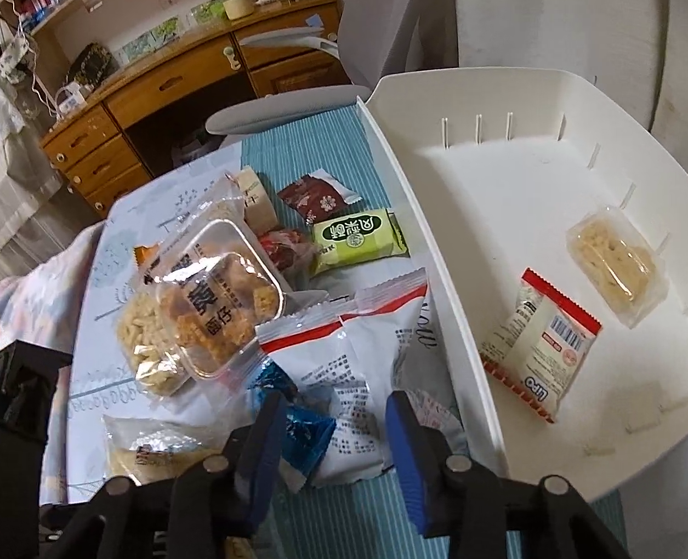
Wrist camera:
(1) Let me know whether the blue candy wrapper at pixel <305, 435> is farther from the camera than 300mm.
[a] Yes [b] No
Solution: [b] No
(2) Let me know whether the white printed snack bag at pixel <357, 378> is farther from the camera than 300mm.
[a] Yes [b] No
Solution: [b] No
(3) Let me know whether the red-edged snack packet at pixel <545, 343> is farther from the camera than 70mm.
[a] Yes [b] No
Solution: [a] Yes
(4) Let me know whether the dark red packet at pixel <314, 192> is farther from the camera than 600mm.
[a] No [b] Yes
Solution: [a] No
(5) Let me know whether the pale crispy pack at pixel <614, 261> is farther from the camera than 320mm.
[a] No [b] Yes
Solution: [a] No
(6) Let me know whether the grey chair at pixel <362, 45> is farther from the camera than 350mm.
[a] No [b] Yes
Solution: [b] Yes
